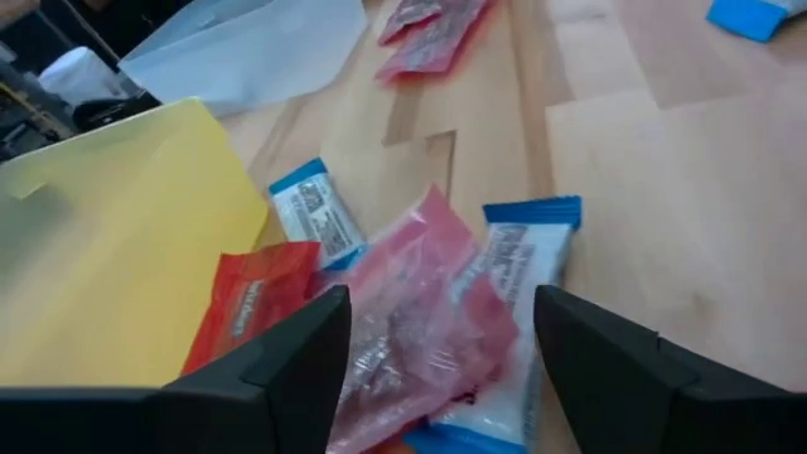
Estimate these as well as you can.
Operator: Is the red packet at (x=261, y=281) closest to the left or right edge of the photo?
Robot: left
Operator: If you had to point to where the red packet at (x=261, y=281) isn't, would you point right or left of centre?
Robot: right
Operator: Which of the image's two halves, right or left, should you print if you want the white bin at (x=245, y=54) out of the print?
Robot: right
